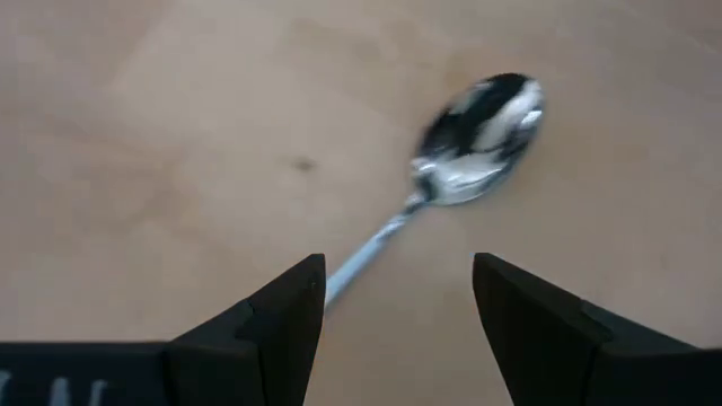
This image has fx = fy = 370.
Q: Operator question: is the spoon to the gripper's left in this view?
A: No.
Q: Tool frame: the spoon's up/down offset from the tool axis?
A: Jog 3.4cm up.
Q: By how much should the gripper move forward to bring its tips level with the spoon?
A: 3.3cm along the approach axis.
